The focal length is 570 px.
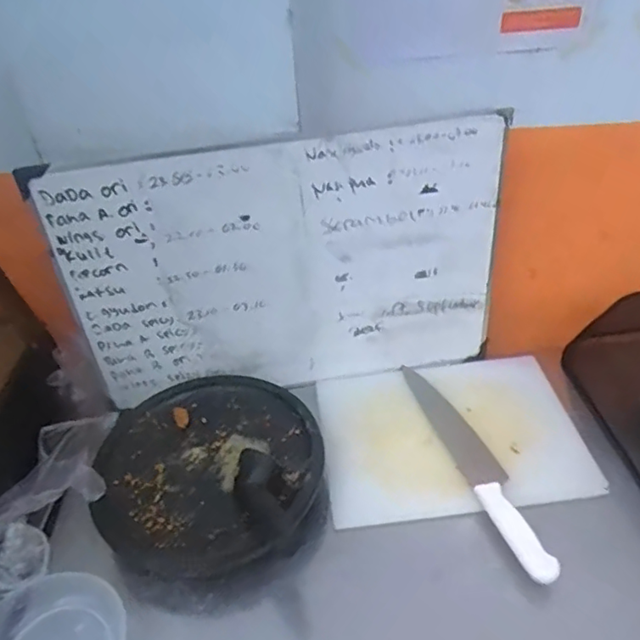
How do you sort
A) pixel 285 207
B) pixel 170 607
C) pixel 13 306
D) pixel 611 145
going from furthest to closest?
1. pixel 13 306
2. pixel 611 145
3. pixel 285 207
4. pixel 170 607

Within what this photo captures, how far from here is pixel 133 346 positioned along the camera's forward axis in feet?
2.749

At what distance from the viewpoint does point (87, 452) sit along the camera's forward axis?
2.601ft

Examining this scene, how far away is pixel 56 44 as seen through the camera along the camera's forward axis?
0.588 m

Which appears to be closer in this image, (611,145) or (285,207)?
(285,207)

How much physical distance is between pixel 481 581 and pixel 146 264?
22.76 inches

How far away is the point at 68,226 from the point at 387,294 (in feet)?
1.451

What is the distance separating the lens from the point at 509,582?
0.676 meters

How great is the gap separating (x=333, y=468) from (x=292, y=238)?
0.313 meters

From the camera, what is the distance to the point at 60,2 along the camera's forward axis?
0.557 metres

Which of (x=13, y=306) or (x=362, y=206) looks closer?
(x=362, y=206)

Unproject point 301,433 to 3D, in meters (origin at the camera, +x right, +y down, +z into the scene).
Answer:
(-0.024, 0.151, 0.764)

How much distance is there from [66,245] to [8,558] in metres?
0.384

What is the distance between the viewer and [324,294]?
83.5cm

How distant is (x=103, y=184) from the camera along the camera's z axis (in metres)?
0.683

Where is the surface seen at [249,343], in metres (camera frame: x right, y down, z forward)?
(-0.106, 0.035, 0.862)

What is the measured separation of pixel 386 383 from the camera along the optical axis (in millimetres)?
895

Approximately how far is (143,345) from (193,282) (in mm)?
130

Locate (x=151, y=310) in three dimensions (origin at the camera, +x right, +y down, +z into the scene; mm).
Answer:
(-237, -14, 808)

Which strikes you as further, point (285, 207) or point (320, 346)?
point (320, 346)

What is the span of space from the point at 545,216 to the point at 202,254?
55.5cm

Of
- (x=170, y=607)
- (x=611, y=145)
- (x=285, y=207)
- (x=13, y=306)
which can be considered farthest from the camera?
(x=13, y=306)

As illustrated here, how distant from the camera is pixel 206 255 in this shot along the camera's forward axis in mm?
772
